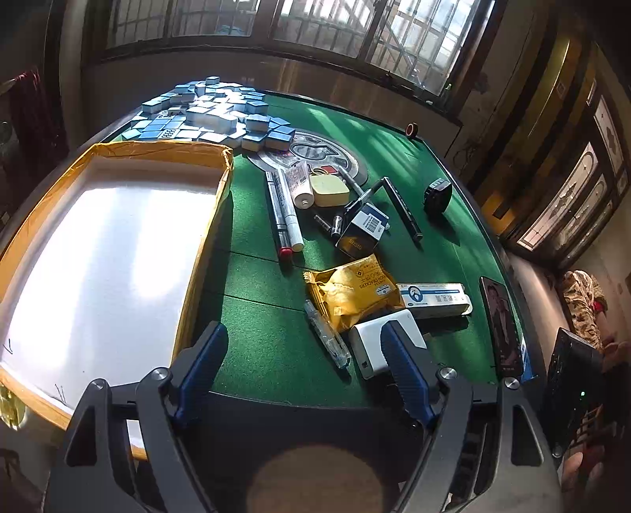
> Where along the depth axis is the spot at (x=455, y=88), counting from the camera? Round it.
41 in.
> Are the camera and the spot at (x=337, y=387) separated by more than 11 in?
No.
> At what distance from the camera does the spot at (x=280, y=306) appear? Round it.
8 in.
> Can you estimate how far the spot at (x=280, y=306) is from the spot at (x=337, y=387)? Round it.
3 in.
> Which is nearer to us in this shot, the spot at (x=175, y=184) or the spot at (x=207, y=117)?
The spot at (x=175, y=184).
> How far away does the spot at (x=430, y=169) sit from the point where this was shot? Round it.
23 in.
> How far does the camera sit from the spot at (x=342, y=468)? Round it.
5 in.
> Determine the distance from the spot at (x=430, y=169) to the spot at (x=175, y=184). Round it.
25 in.
